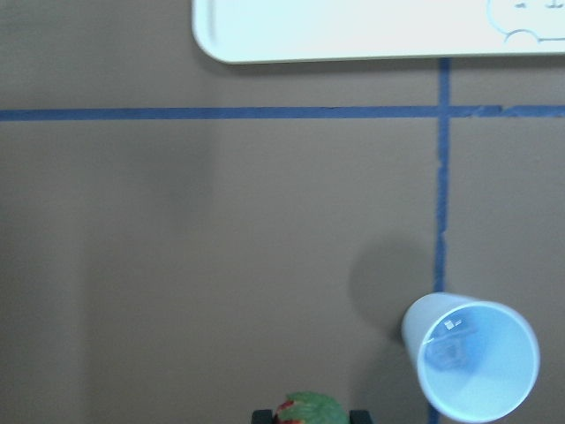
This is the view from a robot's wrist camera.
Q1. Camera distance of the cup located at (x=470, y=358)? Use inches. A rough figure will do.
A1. 12 in

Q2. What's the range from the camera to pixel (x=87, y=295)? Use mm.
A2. 330 mm

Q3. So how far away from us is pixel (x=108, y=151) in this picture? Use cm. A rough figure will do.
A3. 33 cm

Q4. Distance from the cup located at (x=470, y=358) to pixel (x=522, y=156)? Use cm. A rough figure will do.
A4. 16 cm

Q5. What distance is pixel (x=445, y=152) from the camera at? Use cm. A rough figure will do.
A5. 33 cm

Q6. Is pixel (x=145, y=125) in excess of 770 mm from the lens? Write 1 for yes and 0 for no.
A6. 0

